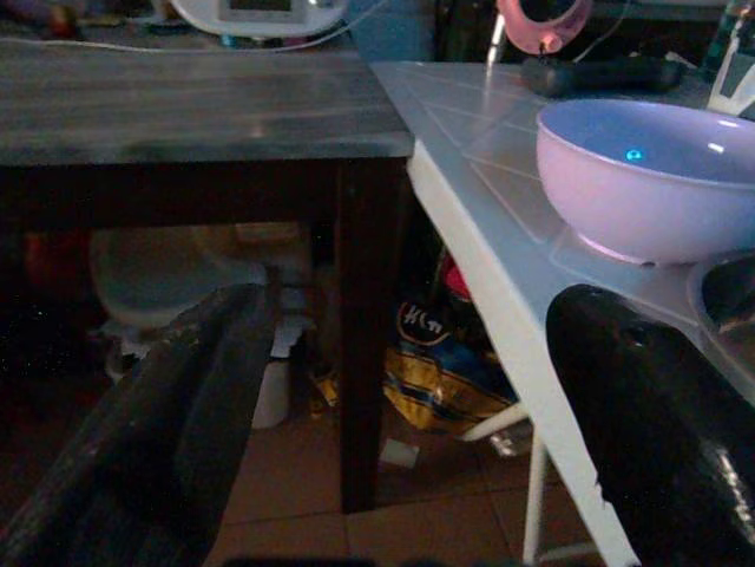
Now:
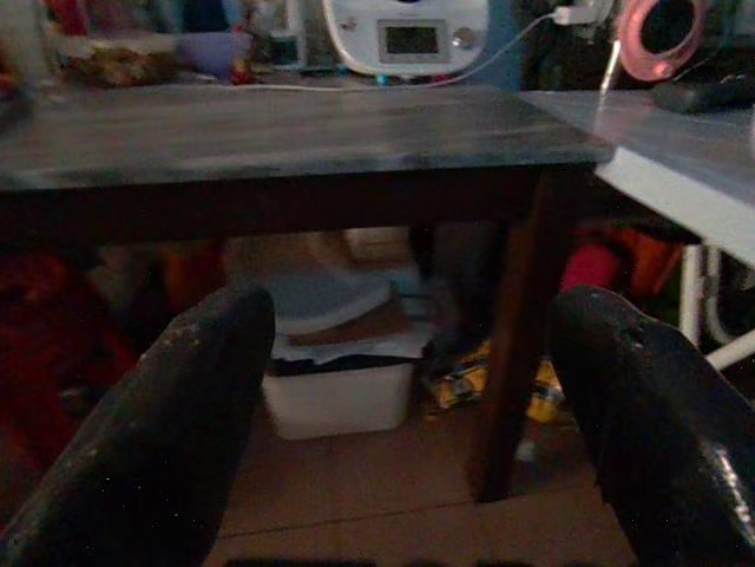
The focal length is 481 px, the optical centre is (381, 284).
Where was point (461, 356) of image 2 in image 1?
hidden
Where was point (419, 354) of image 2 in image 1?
[287, 353]
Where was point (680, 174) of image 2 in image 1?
[449, 181]
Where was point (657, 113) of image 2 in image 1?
[519, 96]
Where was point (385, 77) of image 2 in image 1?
[230, 37]
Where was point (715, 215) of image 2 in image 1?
[462, 240]
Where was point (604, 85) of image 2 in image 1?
[490, 57]
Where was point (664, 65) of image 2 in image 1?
[552, 37]
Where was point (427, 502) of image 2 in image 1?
[293, 508]
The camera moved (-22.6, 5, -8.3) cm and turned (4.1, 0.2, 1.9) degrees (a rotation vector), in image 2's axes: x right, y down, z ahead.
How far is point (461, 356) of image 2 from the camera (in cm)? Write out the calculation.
Match in image 1: hidden, so can't triangulate
Depth ≈ 97.0 cm
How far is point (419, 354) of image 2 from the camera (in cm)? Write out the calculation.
Match in image 1: (287, 353)
Lens distortion: small
Corrected for the turn = (287, 353) rotated by (-4.1, -0.2, -1.9) degrees = (287, 392)
Shift in x = 287 - 419 = -132 px
Pixels from centre = 287 - 381 = -94 px
Depth = (focal length * move right - pixels from centre * move ahead) / shift = (481 * (-22.6) - (-94) * (-8.3)) / (-132) = (-10870.6 - 780.2) / (-132) = -11650.8 / (-132) = 88.3 cm
